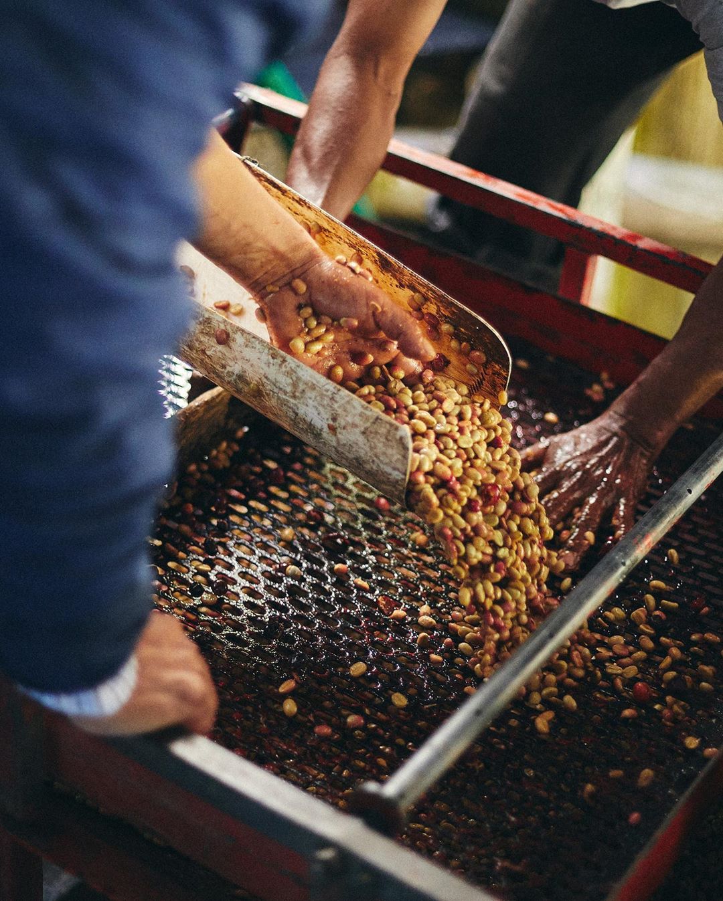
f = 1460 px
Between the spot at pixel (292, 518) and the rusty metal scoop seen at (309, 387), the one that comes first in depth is the rusty metal scoop seen at (309, 387).
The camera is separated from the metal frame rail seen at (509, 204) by 1.7m.
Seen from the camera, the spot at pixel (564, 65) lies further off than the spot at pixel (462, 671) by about 0.5m.
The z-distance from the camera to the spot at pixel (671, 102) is 2.3m.
